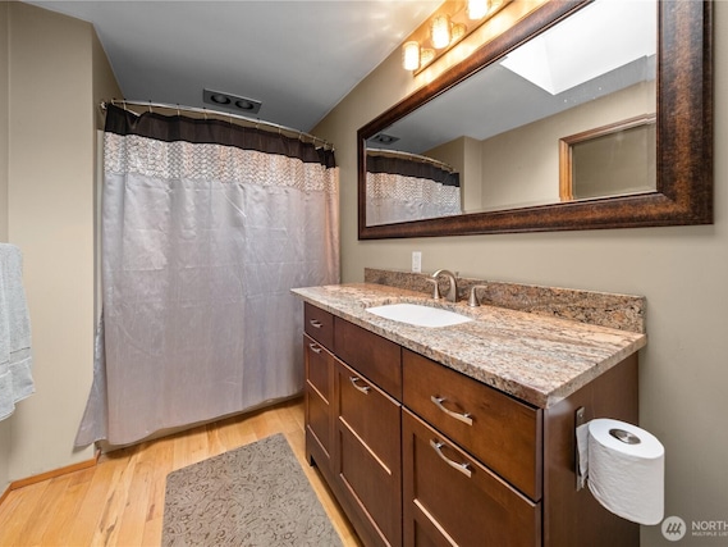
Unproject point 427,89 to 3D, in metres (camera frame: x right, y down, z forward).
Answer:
(0.32, -0.91, 1.47)

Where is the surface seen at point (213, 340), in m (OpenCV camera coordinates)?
(-0.94, 0.42, 1.88)

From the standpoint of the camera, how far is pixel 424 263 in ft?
5.19

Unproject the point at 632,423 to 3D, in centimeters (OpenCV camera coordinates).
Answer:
(75, 42, 82)

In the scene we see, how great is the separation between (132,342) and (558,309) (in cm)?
207

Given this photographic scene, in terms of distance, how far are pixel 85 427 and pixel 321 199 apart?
1881mm

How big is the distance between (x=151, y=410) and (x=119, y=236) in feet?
3.28

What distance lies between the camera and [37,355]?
57.9 inches

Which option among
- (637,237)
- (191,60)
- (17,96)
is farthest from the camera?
(191,60)

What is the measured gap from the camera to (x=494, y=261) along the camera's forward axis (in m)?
1.21

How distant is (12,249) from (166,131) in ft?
3.02

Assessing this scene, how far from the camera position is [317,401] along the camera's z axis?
4.76 feet

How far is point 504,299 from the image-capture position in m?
1.15

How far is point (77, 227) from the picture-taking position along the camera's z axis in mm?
1511

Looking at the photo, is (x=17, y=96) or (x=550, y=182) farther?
(x=17, y=96)

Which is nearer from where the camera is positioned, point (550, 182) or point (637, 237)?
point (637, 237)

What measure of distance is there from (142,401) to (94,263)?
0.80 meters

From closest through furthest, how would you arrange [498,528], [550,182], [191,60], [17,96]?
[498,528] < [550,182] < [17,96] < [191,60]

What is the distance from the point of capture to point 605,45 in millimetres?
882

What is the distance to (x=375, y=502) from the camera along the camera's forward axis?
1.00 meters

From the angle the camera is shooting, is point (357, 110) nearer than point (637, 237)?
No

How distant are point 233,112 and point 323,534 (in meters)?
2.76

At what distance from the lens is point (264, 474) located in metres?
1.53
